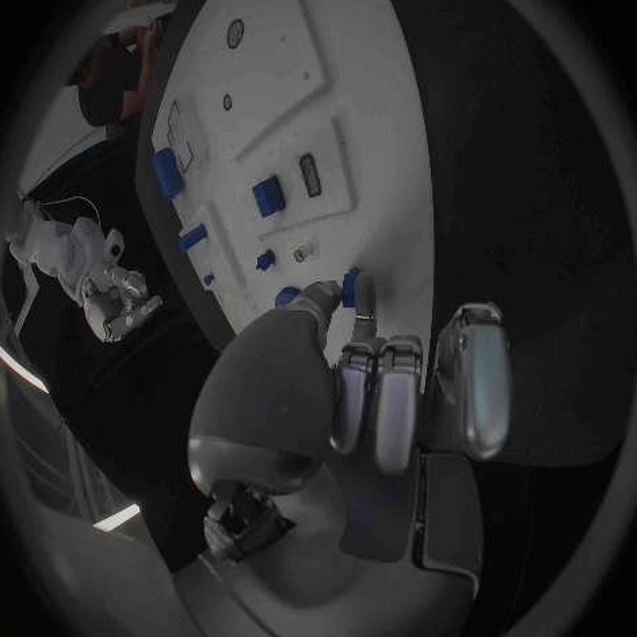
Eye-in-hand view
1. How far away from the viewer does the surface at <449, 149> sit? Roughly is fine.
Approximately 0.07 metres
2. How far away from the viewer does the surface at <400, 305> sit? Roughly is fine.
Approximately 0.14 metres
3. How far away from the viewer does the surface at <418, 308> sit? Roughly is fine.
Approximately 0.13 metres
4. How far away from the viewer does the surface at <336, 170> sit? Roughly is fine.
Approximately 0.10 metres
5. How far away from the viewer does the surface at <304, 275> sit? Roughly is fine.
Approximately 0.18 metres
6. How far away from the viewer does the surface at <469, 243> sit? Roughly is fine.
Approximately 0.09 metres
